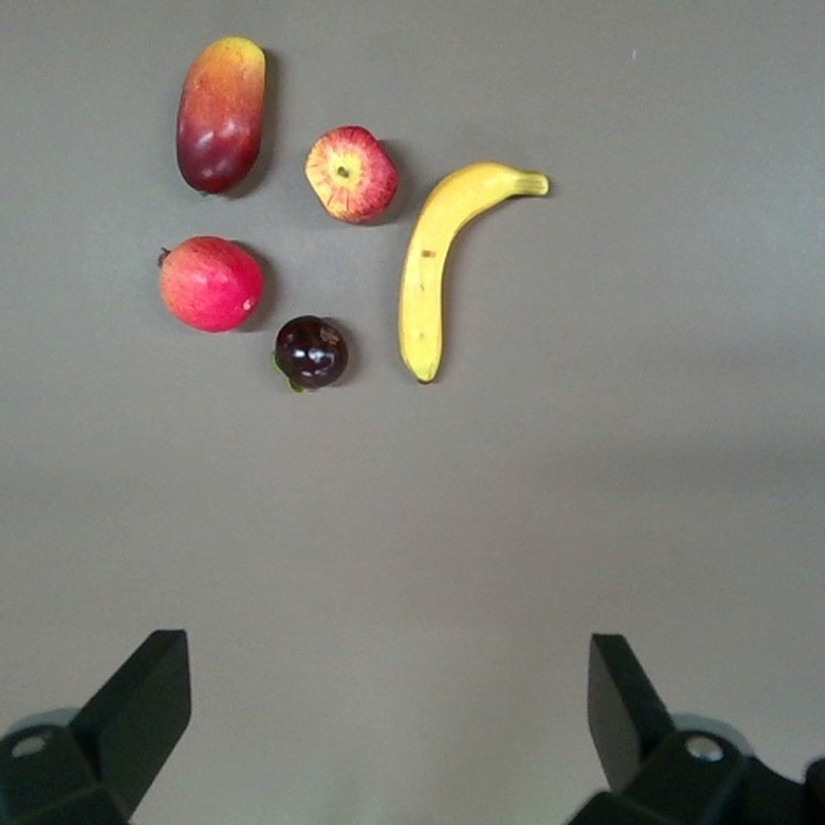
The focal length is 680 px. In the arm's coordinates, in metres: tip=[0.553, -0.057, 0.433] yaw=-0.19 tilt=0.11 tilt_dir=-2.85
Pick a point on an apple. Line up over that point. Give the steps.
Apple: pixel (349, 169)
Spot straight below the gripper: (469, 412)
Gap right in the image: about -0.084 m
Gap up in the image: about 0.196 m
Image right, in the arm's axes = (cos(yaw), sin(yaw)) = (cos(-0.19), sin(-0.19)) = (0.982, -0.189)
Image up, in the arm's axes = (-sin(yaw), cos(yaw)) = (0.189, 0.982)
Move = gap right * image right + gap up * image up = -0.084 * (0.982, -0.189) + 0.196 * (0.189, 0.982) = (-0.045, 0.208) m
Target = tip + move = (0.553, -0.057) + (-0.045, 0.208) = (0.508, 0.151) m
Distance to move = sqrt((-0.045)^2 + 0.208^2) = 0.213 m
Lined up before the move (within 0.02 m)? 0.213 >= 0.02, so no
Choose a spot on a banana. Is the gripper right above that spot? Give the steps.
Banana: pixel (473, 186)
Spot straight below the gripper: (469, 412)
Gap right in the image: about 0.007 m
Gap up in the image: about 0.185 m
Image right, in the arm's axes = (cos(yaw), sin(yaw)) = (cos(-0.19), sin(-0.19)) = (0.982, -0.189)
Image up, in the arm's axes = (-sin(yaw), cos(yaw)) = (0.189, 0.982)
Move = gap right * image right + gap up * image up = 0.007 * (0.982, -0.189) + 0.185 * (0.189, 0.982) = (0.042, 0.180) m
Target = tip + move = (0.553, -0.057) + (0.042, 0.180) = (0.595, 0.123) m
Distance to move = sqrt(0.042^2 + 0.180^2) = 0.185 m
Lined up (within 0.02 m)? 0.185 >= 0.02, so no
